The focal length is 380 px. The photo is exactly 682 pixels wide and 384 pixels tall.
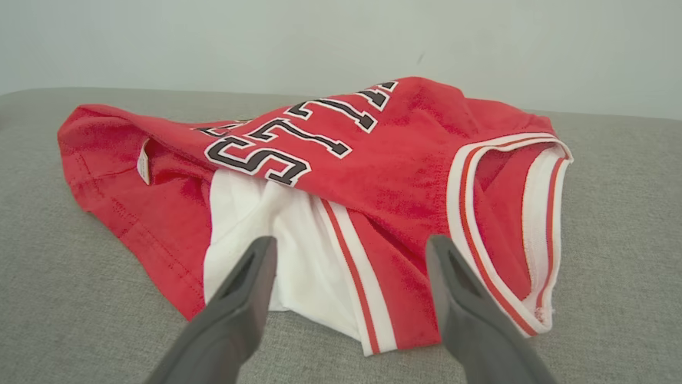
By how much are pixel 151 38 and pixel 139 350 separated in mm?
584

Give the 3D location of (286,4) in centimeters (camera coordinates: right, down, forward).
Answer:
(-7.6, -26.3, 54.1)

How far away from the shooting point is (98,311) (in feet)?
0.70

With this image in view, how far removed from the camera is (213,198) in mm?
226

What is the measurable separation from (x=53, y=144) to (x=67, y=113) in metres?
0.08

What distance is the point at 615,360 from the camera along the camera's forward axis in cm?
16.9

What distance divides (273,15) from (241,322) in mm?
557

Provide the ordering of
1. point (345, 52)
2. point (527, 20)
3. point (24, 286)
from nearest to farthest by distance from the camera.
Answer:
1. point (24, 286)
2. point (527, 20)
3. point (345, 52)

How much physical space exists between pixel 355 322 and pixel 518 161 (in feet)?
0.50

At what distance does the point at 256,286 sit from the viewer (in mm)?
89

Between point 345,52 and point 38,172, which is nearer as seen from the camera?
point 38,172

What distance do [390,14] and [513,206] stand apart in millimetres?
382

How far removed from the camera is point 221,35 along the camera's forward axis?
596mm

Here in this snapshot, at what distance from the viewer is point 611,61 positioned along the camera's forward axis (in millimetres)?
466

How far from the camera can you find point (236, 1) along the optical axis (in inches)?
21.97

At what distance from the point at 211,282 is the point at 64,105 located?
404mm

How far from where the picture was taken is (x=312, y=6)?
53.3cm

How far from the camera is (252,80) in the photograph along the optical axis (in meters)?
0.63

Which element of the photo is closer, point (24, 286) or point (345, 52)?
point (24, 286)

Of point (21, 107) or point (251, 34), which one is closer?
point (21, 107)

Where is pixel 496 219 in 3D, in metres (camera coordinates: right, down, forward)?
(0.088, 0.015, 0.208)

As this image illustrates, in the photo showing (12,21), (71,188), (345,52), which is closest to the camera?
(71,188)

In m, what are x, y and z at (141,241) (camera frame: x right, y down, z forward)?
(-0.124, 0.031, 0.239)
